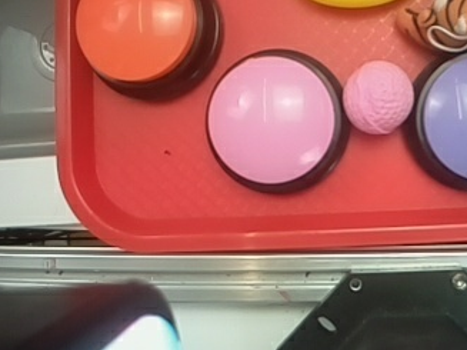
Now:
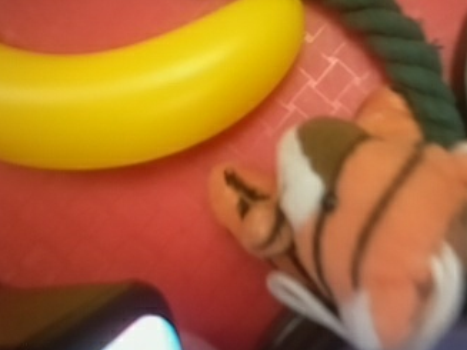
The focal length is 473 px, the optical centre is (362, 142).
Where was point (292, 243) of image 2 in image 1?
[436, 18]
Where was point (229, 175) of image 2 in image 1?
[407, 9]
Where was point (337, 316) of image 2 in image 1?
[453, 29]
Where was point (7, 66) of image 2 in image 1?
out of view
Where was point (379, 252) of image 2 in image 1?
[466, 6]
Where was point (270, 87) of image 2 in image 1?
out of view
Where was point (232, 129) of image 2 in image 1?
out of view
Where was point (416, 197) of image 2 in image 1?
out of view
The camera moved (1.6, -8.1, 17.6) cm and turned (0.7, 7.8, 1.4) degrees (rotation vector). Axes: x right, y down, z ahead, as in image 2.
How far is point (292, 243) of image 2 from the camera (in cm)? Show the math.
Same point in image 1: (436, 18)
Lens distortion: small
Corrected for the turn = (436, 18) rotated by (-0.7, -7.8, -1.4) degrees = (368, 25)
Parallax in y = 25 - 243 = -218 px
Pixels from centre = 25 - 142 = -117 px
Depth = (focal length × move down - pixels from centre × move ahead) / parallax = (473 × (-8.1) - (-117) × 17.6) / (-218) = (-3831.3 - (-2059.2)) / (-218) = -1772.1 / (-218) = 8.1 cm
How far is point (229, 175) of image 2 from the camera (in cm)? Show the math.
Same point in image 1: (407, 9)
Lens distortion: small
Corrected for the turn = (407, 9) rotated by (-0.7, -7.8, -1.4) degrees = (339, 15)
Parallax in y = 15 - 175 = -160 px
Pixels from centre = 15 - 142 = -127 px
Depth = (focal length × move down - pixels from centre × move ahead) / parallax = (473 × (-8.1) - (-127) × 17.6) / (-160) = (-3831.3 - (-2235.2)) / (-160) = -1596.1 / (-160) = 10.0 cm
